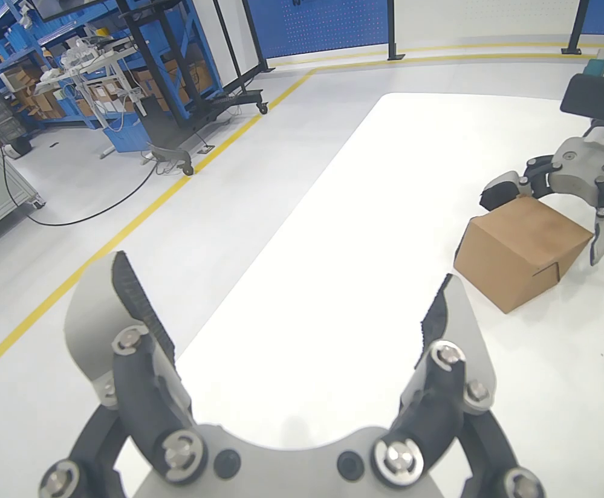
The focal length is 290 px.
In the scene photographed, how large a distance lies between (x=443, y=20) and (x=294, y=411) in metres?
3.318

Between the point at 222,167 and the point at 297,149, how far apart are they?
1.782 feet

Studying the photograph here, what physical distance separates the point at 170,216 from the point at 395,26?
2.674 m

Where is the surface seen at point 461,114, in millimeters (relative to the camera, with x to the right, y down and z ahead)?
(348, -294, 642)

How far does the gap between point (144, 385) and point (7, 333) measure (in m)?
1.971

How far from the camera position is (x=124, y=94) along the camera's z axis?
2224 mm

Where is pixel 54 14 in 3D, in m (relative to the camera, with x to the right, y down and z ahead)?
(-1.260, -1.201, 1.343)

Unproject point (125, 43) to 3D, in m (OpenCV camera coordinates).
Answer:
(-1.279, -1.494, 2.020)

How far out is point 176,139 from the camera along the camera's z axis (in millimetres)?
2211

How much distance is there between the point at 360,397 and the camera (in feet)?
0.912

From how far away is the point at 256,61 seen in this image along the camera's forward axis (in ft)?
11.429

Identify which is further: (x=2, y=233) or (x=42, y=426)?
(x=2, y=233)

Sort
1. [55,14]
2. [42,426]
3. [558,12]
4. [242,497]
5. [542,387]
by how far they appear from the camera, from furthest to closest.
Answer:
[558,12] > [55,14] > [42,426] > [542,387] > [242,497]

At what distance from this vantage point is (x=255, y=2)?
3058mm

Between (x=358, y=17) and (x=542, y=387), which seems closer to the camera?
(x=542, y=387)

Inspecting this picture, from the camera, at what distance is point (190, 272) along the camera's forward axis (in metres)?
1.360

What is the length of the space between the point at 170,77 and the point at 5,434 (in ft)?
8.740

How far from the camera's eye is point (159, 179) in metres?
2.131

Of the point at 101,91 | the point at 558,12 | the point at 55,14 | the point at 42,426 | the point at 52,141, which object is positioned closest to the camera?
the point at 42,426

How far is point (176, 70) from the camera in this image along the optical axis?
2483mm

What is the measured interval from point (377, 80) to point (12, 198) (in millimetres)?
3187

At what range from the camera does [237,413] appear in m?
0.284

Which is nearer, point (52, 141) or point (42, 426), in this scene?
point (42, 426)
